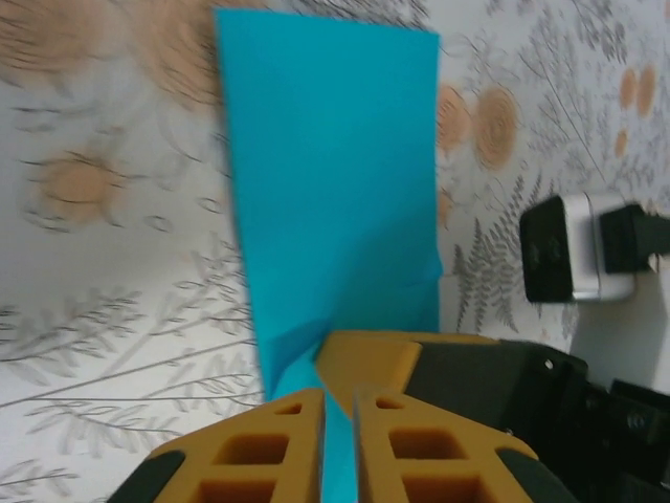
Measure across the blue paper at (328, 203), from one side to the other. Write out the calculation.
True span ≈ 10.8 cm
Edges: (327, 19), (330, 331)
Apparent span = sqrt((330 - 327)^2 + (331 - 19)^2) = 312 px
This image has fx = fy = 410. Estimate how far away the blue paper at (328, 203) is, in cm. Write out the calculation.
Depth = focal length * true span / apparent span = 410 * 10.8 / 312 = 14.2 cm
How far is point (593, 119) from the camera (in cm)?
27.2
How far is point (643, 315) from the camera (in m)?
0.136
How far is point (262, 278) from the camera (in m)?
0.135
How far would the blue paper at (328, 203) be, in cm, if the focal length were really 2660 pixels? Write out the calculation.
Depth = focal length * true span / apparent span = 2660 * 10.8 / 312 = 92.1 cm
